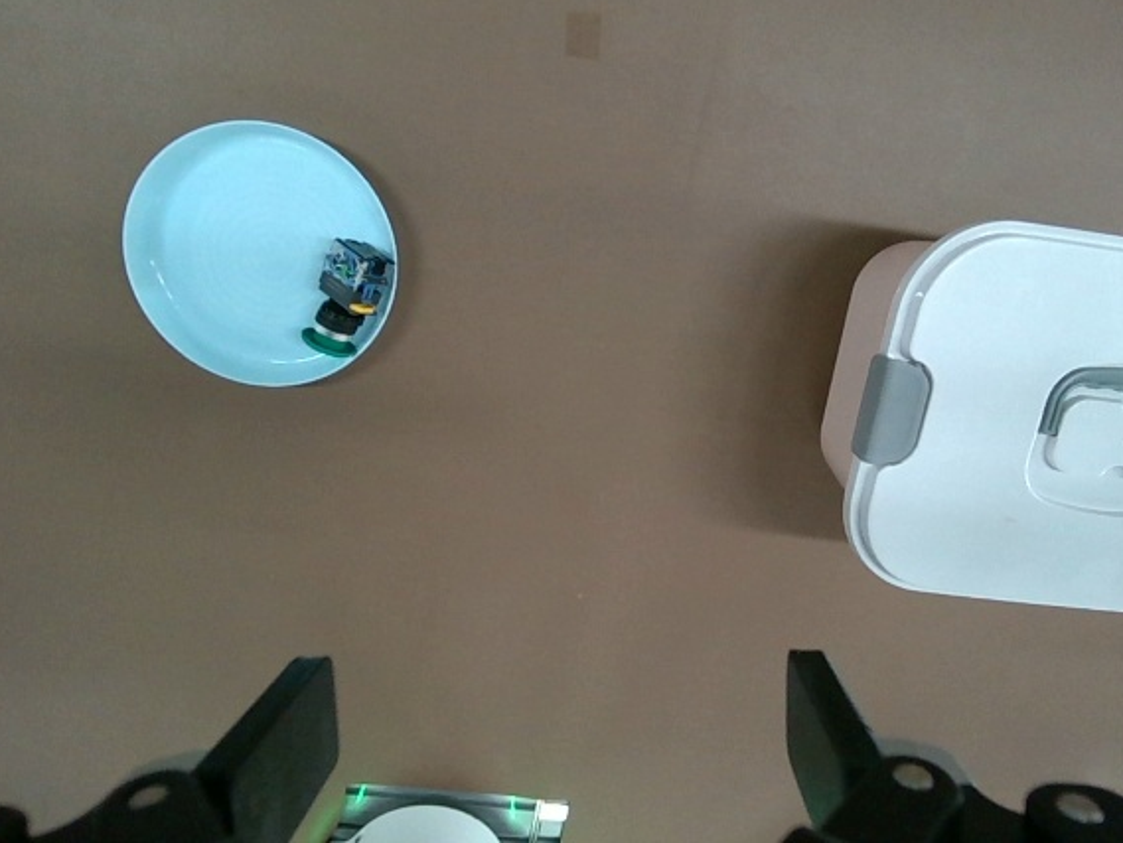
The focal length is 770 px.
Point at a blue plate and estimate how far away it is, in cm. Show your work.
Location: (237, 212)
Endpoints: (203, 365), (316, 139)
Size in pixels = √((316 − 203)² + (365 − 139)²) = 253 px
Physical size ≈ 18.4 cm
Distance from the camera = focal length × physical size ÷ size in pixels = 770 × 18.4 ÷ 253 = 56.0 cm
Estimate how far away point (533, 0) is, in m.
0.52
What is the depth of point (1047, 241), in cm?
43.5
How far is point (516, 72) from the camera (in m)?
0.53
